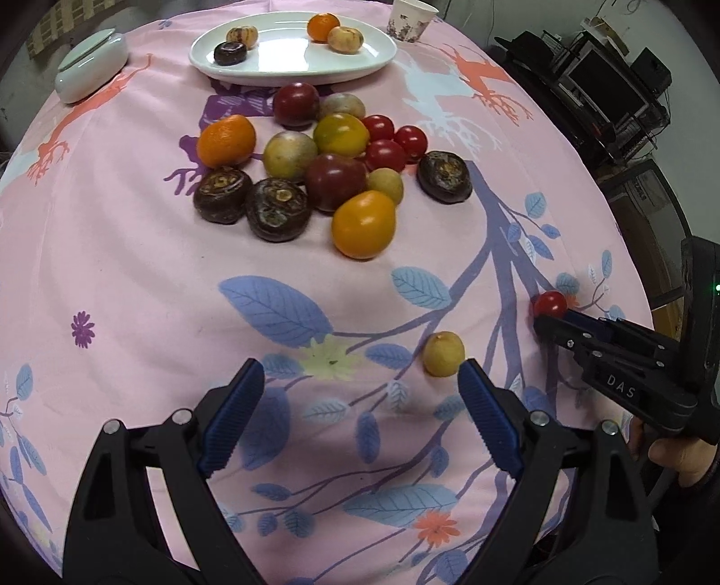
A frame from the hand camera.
Distance (the surface at (250, 270), the pink tabletop at (135, 270)): 0.087 m
Distance (the surface at (530, 339), the small yellow fruit at (443, 354)): 0.095 m
Distance (the surface at (248, 270), the surface at (456, 506)): 0.207 m
Distance (the surface at (323, 119), the surface at (328, 405)): 0.192 m
depth of the pink tabletop at (135, 270): 0.142 m
the small yellow fruit at (443, 354) depth estimate: 0.151 m
